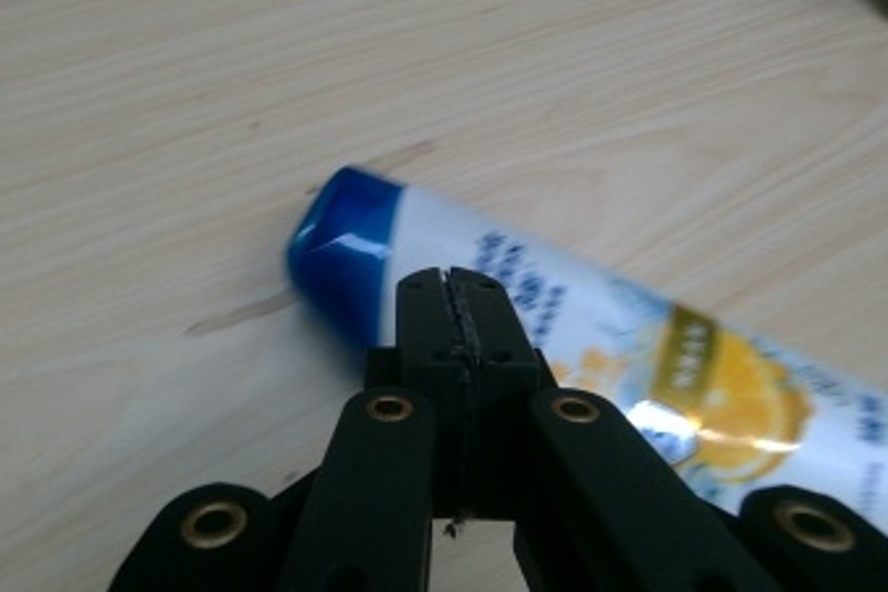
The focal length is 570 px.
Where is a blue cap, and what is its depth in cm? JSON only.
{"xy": [339, 247], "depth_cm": 15.2}
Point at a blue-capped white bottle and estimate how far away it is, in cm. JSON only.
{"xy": [755, 417], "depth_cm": 13.2}
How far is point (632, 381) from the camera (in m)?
0.137
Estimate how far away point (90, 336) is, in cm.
17.2
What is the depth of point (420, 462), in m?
0.062
